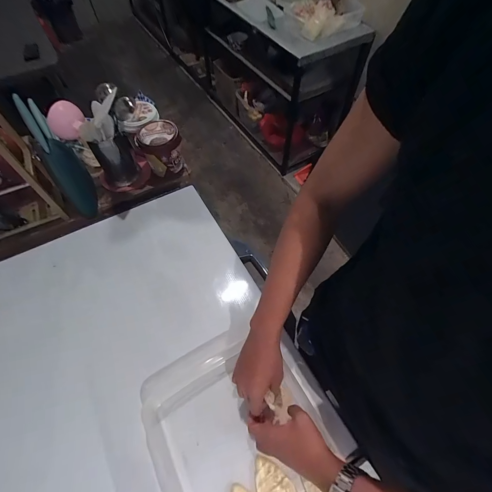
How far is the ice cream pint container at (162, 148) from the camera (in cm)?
84.9
